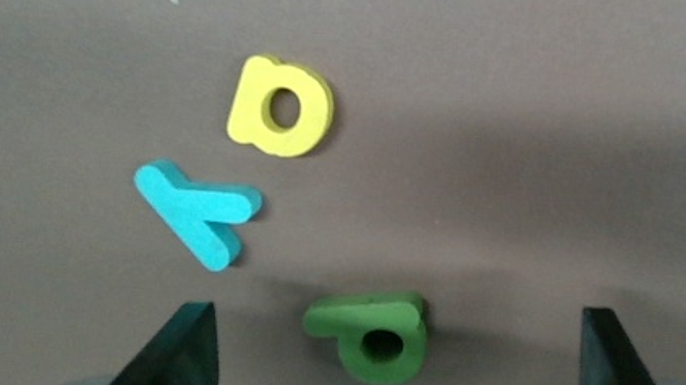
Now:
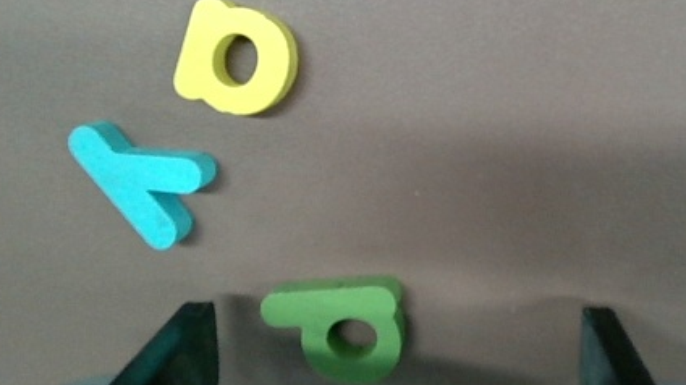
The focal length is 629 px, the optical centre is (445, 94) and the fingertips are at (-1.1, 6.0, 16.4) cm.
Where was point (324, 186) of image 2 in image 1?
[356, 215]
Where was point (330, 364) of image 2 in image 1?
[363, 368]
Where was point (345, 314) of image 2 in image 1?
[375, 326]
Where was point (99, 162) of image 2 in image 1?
[161, 196]
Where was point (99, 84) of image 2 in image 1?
[159, 128]
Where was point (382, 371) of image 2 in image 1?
[408, 373]
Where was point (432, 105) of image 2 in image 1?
[450, 144]
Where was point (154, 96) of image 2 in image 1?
[208, 137]
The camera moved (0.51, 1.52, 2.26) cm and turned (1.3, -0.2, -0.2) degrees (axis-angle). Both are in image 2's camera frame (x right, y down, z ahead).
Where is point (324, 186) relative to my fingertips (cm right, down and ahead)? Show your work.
Match in image 1: (356, 215)
Lens distortion: small
Without the rotation = (356, 215) rotated by (-1.3, 0.2, 0.2) degrees = (357, 229)
Shift in y = 229 - 186 = 43 px
Pixels from centre = 229 - 94 = 135 px
Depth = (focal length * move down - pixels from centre * move ahead) / shift = (629 * 1.52 - 135 * 2.26) / 43 = (956.08 - 305.1) / 43 = 650.98 / 43 = 15.1 cm
Right of the camera = (x - centre x) * depth / focal length = (324 - 445) * 15.1 / 629 = -2.9 cm
Down from the camera = (y - centre y) * depth / focal length = (186 - 94) * 15.1 / 629 = 2.2 cm
Offset = (right, down, depth) - fingertips = (-2.9, 2.2, 15.1) - (-1.1, 6.0, 16.4) = (-1.8, -3.8, -1.3) cm
Would closing now pinch that exact spot? no
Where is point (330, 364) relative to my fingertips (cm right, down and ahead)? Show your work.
Match in image 1: (363, 368)
Lens distortion: small
Without the rotation = (363, 368) rotated by (-1.3, 0.2, 0.2) degrees = (363, 385)
Shift in x = 363 - 330 = 33 px
Pixels from centre = 363 - 445 = -82 px
Depth = (focal length * move right - pixels from centre * move ahead) / shift = (629 * 0.51 - (-82) * 2.26) / 33 = (320.79 - (-185.32)) / 33 = 506.11 / 33 = 15.3 cm
Right of the camera = (x - centre x) * depth / focal length = (330 - 445) * 15.3 / 629 = -2.8 cm
Down from the camera = (y - centre y) * depth / focal length = (364 - 94) * 15.3 / 629 = 6.6 cm
Offset = (right, down, depth) - fingertips = (-2.8, 6.6, 15.3) - (-1.1, 6.0, 16.4) = (-1.7, 0.6, -1.1) cm
Would closing now pinch that exact spot? yes
